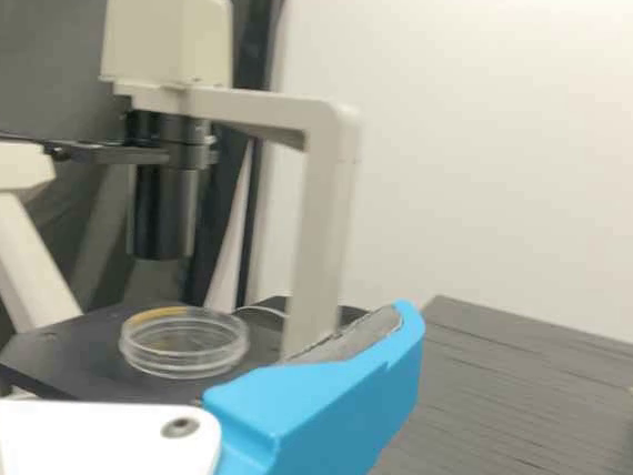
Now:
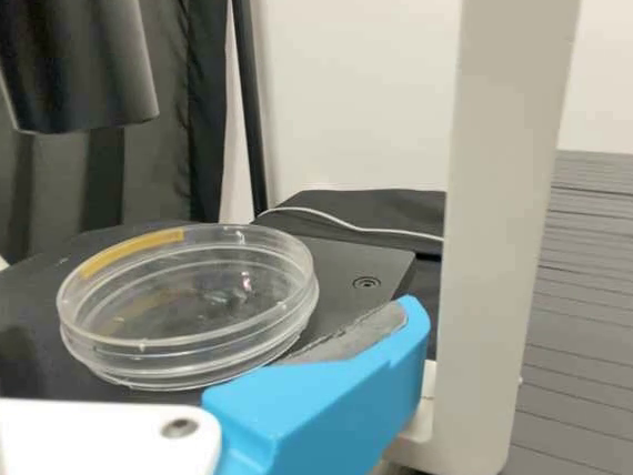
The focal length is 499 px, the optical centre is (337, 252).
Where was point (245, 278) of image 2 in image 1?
[212, 337]
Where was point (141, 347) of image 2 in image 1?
[159, 354]
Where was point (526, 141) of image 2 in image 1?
[311, 296]
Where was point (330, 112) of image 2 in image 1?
hidden
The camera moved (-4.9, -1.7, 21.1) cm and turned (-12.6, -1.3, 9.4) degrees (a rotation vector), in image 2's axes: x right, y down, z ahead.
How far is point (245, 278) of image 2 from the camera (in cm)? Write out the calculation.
Match in image 1: (212, 337)
Lens distortion: small
With the camera's turn undone = (212, 337) rotated by (12.6, 1.3, -9.4) degrees = (232, 245)
Disparity in y = 245 - 278 = -33 px
Pixels from centre = 245 - 252 = -7 px
Depth = (focal length · move down - pixels from centre · move ahead) / disparity = (499 · (-1.7) - (-7) · 21.1) / (-33) = (-848.3 - (-147.7)) / (-33) = -700.6 / (-33) = 21.2 cm
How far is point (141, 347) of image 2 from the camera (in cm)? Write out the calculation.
Match in image 1: (159, 354)
Lens distortion: small
With the camera's turn undone = (159, 354) rotated by (12.6, 1.3, -9.4) degrees = (186, 269)
Disparity in y = 269 - 347 = -78 px
Pixels from centre = 269 - 252 = 17 px
Depth = (focal length · move down - pixels from centre · move ahead) / disparity = (499 · (-1.7) - 17 · 21.1) / (-78) = (-848.3 - 358.7) / (-78) = -1207 / (-78) = 15.5 cm
